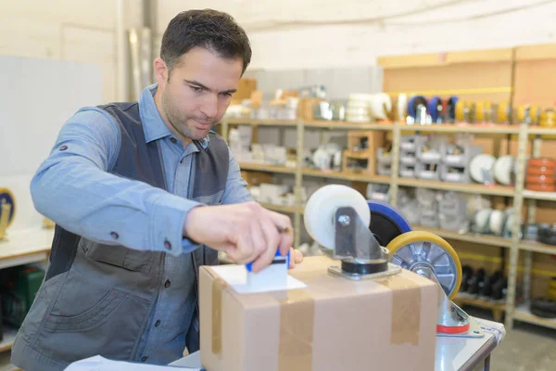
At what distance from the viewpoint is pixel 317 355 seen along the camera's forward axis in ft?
3.00

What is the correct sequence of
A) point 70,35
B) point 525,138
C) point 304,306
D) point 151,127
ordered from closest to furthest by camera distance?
1. point 304,306
2. point 151,127
3. point 525,138
4. point 70,35

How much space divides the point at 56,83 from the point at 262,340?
3.45m

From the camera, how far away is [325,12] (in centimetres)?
503

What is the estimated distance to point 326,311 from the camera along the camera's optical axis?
3.01ft

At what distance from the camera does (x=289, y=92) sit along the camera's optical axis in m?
4.93

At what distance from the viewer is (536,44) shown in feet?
12.9

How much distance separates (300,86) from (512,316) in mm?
2706

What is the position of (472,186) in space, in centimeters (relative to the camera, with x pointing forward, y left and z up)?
(391, -142, -1)

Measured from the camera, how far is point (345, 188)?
3.42 feet

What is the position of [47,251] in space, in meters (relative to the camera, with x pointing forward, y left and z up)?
(3.16, 1.36, -0.39)

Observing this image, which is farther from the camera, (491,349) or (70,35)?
(70,35)

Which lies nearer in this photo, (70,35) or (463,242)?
(463,242)

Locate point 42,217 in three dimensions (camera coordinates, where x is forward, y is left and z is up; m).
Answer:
(3.71, 1.64, -0.22)

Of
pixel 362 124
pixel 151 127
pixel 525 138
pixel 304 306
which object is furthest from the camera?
pixel 362 124

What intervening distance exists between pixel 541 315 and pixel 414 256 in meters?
2.80

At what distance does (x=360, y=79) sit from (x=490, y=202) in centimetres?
152

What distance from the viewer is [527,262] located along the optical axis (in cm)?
406

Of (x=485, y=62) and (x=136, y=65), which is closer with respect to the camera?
(x=485, y=62)

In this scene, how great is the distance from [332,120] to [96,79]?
1923 mm

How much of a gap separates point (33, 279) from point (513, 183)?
3.37m

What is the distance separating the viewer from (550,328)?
3867 millimetres

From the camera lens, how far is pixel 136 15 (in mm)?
6020
